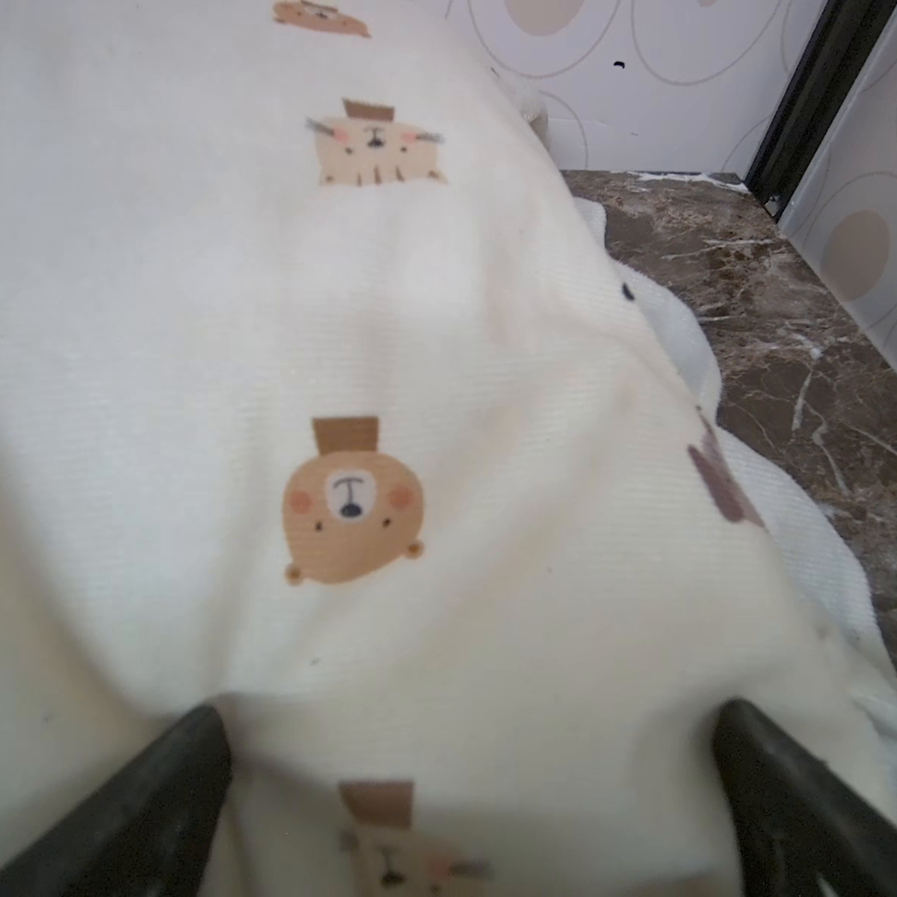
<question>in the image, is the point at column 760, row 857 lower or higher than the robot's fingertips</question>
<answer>Lower</answer>
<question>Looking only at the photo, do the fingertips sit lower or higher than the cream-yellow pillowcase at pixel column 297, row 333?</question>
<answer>Lower</answer>
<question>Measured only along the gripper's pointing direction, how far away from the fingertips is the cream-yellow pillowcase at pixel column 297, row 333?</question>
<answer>3.4 centimeters</answer>
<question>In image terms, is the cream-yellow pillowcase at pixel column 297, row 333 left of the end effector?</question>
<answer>Yes</answer>
